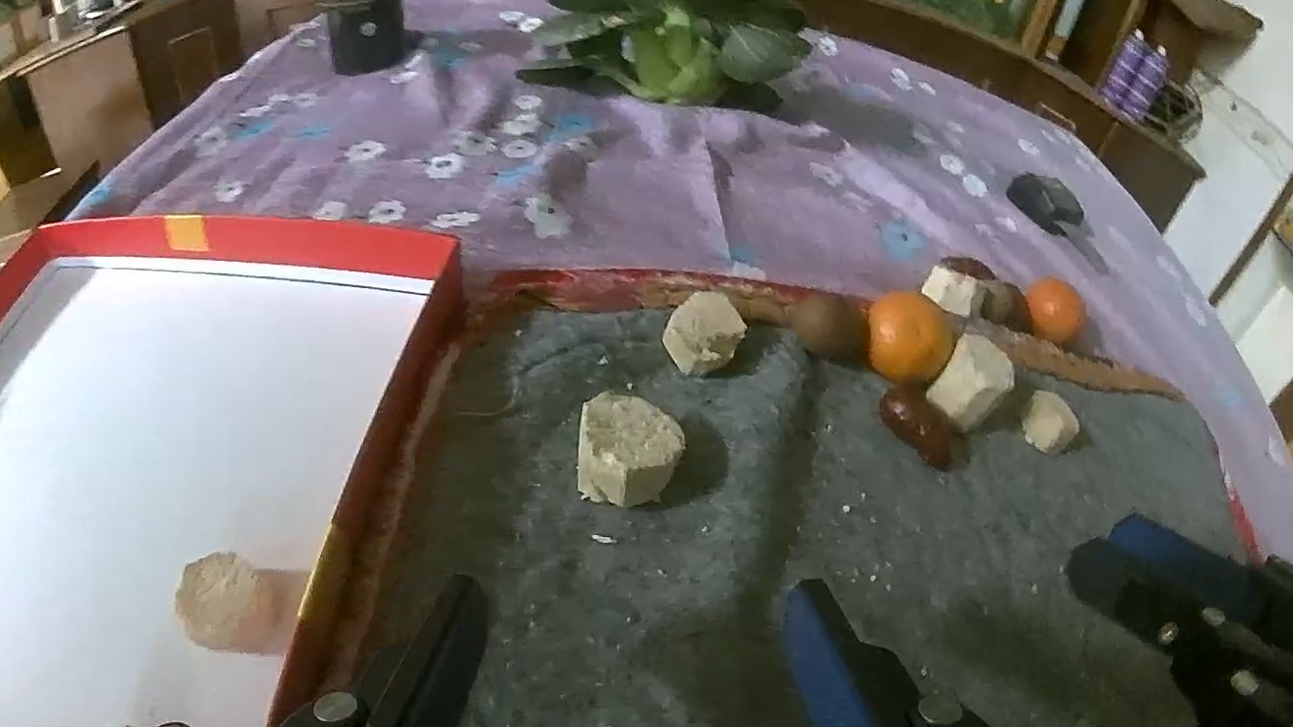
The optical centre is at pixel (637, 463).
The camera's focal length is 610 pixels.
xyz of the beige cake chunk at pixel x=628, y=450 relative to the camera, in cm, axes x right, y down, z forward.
-0.2, 0.1, 16.2

